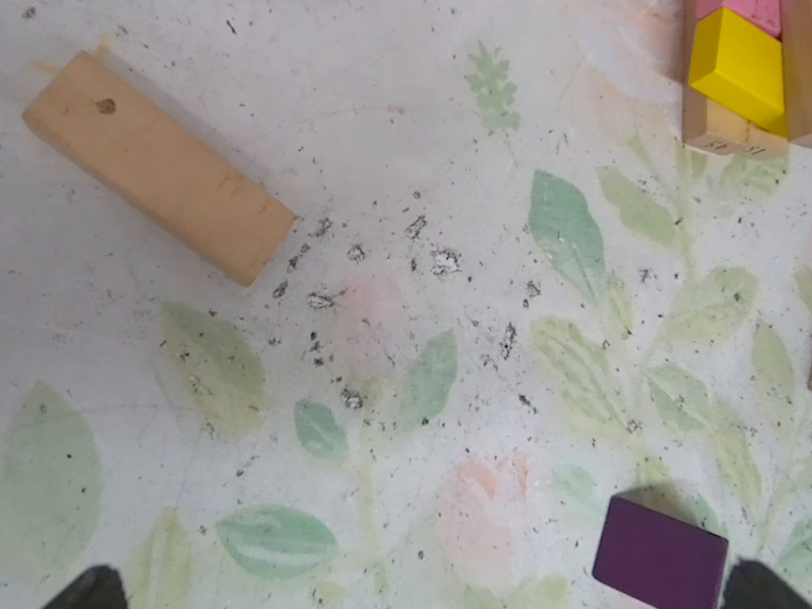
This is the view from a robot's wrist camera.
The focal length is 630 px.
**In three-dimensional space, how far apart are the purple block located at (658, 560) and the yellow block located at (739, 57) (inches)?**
7.4 in

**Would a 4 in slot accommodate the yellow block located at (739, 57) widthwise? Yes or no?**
yes

